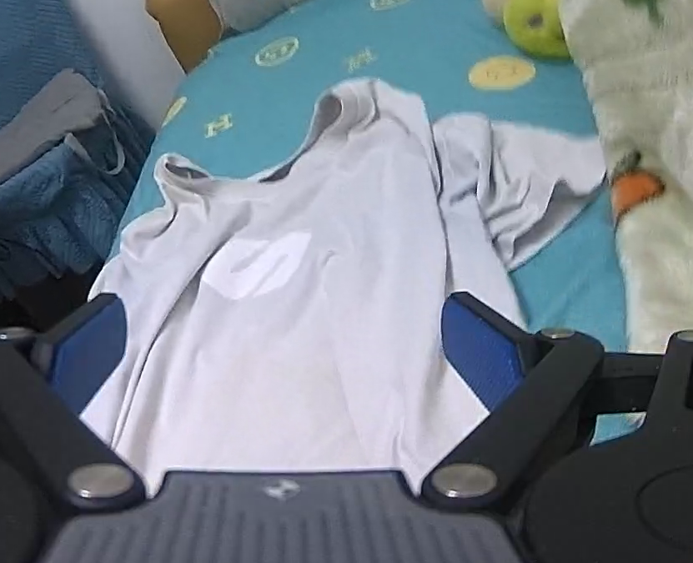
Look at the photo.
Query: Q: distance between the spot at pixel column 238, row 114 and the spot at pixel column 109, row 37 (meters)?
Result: 0.668 metres
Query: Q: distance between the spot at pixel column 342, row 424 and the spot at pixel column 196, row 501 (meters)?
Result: 0.292 metres
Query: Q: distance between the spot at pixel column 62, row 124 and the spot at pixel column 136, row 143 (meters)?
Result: 0.210 metres
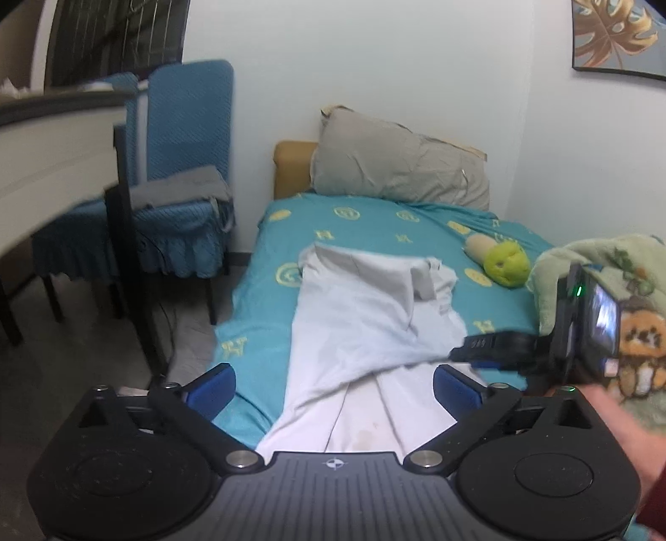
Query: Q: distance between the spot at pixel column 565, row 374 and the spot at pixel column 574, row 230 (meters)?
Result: 1.099 metres
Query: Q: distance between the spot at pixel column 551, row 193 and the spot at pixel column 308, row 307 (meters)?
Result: 1.200 metres
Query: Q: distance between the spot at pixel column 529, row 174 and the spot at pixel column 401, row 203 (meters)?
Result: 0.703 metres
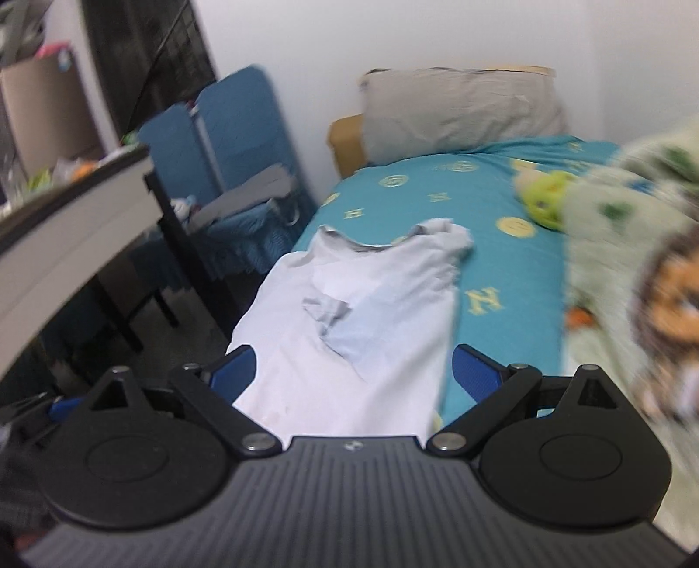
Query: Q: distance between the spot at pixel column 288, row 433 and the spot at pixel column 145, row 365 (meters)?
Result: 1.258 metres
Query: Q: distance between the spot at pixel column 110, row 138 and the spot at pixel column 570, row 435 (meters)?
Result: 2.242 metres
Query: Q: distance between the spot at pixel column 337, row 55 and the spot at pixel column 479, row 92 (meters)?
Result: 0.551 metres
